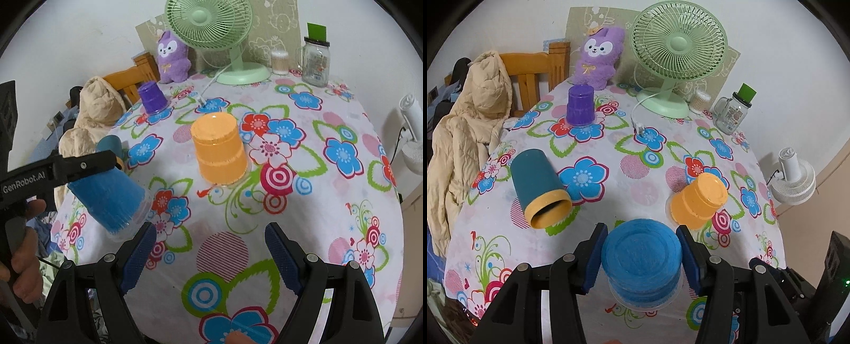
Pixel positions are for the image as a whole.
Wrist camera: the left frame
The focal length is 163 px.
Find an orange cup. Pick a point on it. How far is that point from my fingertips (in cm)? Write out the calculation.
Where the fingertips would meet: pixel (211, 225), depth ≈ 12.9 cm
Orange cup: pixel (221, 150), depth ≈ 17.1 cm
Forward = object depth - fingertip depth = 17.1 - 12.9 = 4.2 cm
Right of the fingertips ≈ 1.0 cm
Down from the fingertips ≈ -6.8 cm
Total distance = √(forward² + right² + down²) = √(4.2² + 1.0² + (-6.8)²) = 8.1 cm
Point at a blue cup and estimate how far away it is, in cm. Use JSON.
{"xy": [111, 201], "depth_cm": 13.0}
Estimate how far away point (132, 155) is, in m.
0.312
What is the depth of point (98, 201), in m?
0.124
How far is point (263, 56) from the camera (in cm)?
41.4
